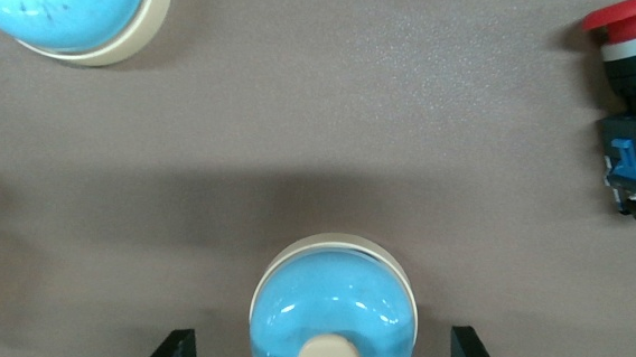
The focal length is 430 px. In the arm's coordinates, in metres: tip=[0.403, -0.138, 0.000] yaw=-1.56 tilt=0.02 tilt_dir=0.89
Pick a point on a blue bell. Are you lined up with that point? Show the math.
Blue bell: at (333, 325)
Spot straight below the gripper: (323, 336)
Error right in the image ≈ 0.005 m
Error up in the image ≈ 0.016 m
Image right, in the arm's axes = (cos(yaw), sin(yaw)) = (cos(-1.56), sin(-1.56)) = (0.011, -1.000)
Image up, in the arm's axes = (-sin(yaw), cos(yaw)) = (1.000, 0.011)
Move = error right × image right + error up × image up = 0.005 × (0.011, -1.000) + 0.016 × (1.000, 0.011) = (0.016, -0.005) m
Target = tip + move = (0.403, -0.138) + (0.016, -0.005) = (0.419, -0.143) m
Distance to move = √(0.016² + (-0.005)²) = 0.017 m
Lined up (within 0.02 m)? 0.017 < 0.02, so yes
